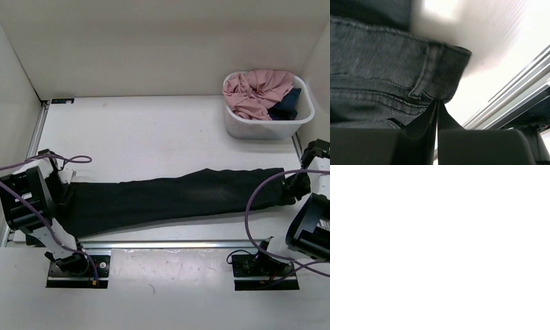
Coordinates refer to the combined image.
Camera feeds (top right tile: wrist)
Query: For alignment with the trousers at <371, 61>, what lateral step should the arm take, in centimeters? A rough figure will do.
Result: Left: 6 centimeters.
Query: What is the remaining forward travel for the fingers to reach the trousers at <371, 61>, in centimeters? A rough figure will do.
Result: 2 centimeters.
